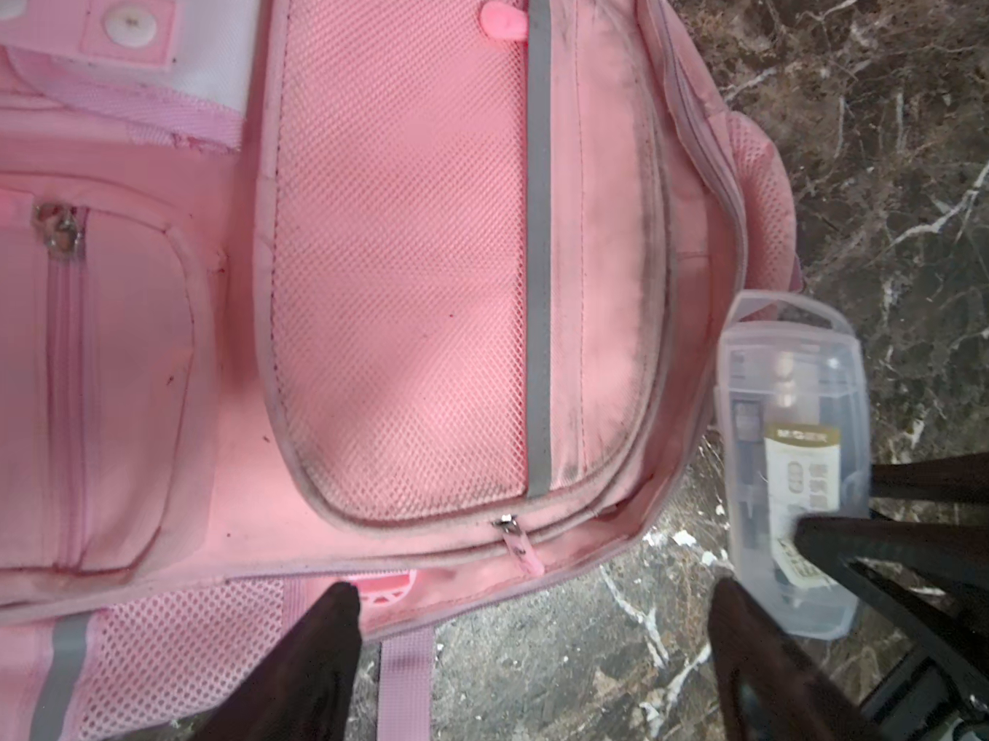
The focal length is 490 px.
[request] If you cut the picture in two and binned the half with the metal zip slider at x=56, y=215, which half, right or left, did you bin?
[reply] left
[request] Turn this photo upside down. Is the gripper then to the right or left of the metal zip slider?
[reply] left
